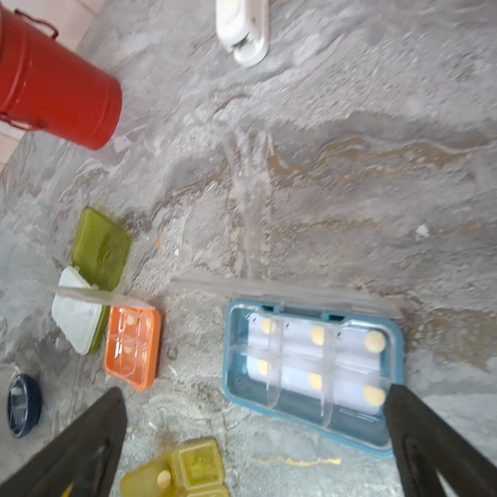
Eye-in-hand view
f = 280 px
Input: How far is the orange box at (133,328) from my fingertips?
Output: 21.8 cm
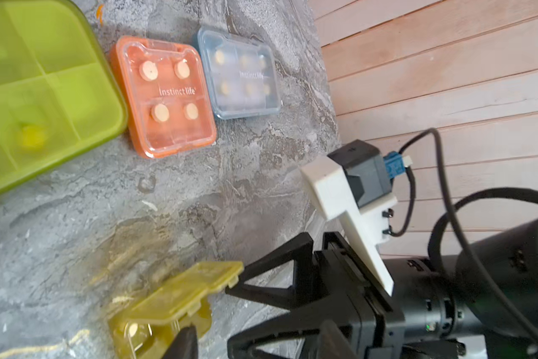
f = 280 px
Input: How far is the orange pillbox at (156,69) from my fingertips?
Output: 15.2 cm
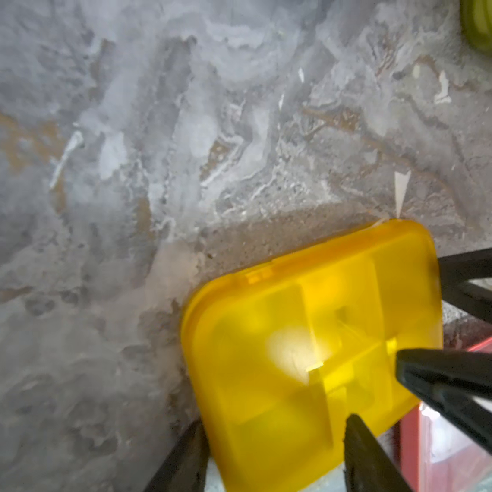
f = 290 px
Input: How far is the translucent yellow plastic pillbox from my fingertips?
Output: 3.5 cm
